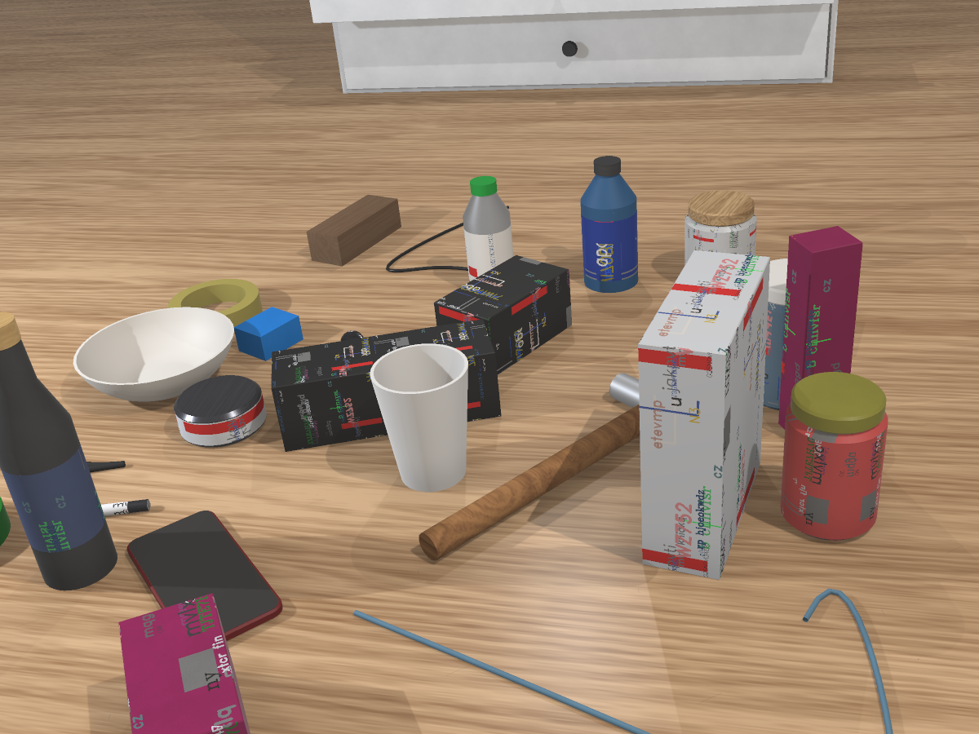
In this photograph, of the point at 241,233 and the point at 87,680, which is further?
the point at 241,233

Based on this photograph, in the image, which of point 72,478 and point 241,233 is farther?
point 241,233

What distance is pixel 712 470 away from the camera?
76.9 centimetres

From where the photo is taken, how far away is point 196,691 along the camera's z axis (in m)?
0.663

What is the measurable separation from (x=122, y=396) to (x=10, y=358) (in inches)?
11.93

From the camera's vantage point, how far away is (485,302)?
43.38 inches

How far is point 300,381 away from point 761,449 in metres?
0.420

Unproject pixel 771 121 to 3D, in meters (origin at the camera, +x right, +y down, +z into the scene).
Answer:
(0.449, -0.392, 1.719)

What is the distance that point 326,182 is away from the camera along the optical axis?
1.653 m

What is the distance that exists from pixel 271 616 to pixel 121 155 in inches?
49.97

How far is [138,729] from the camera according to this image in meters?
0.641

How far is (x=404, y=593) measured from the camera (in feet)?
2.740

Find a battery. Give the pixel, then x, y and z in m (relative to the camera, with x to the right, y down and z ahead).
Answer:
[126,507], at (-0.320, 0.124, 0.950)

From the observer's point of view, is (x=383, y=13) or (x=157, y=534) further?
(x=383, y=13)

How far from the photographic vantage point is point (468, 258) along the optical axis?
49.35 inches

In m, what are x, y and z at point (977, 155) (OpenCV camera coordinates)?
(0.686, -0.298, 1.516)

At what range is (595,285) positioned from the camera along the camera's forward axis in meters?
1.249

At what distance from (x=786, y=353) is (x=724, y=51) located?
1.079 meters
